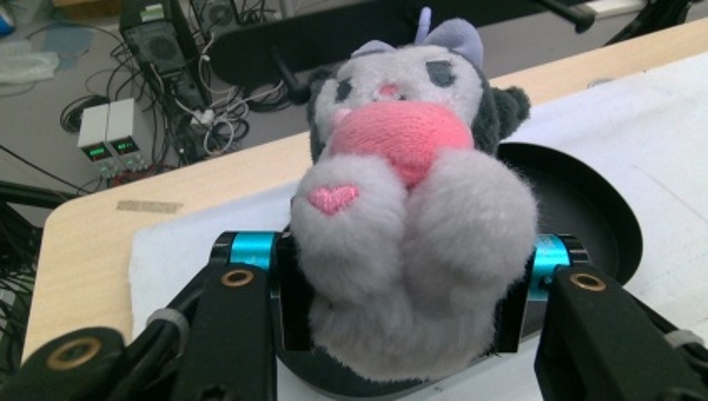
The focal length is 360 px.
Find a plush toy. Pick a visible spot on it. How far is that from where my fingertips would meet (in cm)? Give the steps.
Where the fingertips would meet: pixel (387, 220), depth ≈ 11.2 cm
Plush toy: pixel (414, 216), depth ≈ 6.6 cm
Ahead = object depth - fingertip depth = 6.6 - 11.2 = -4.6 cm
Right of the fingertips ≈ 0.1 cm
Down from the fingertips ≈ -0.4 cm
Straight-line distance = √(ahead² + right² + down²) = √((-4.6)² + 0.1² + (-0.4)²) = 4.6 cm
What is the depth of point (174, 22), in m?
1.20
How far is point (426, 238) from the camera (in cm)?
6.3
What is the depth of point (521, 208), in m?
0.06
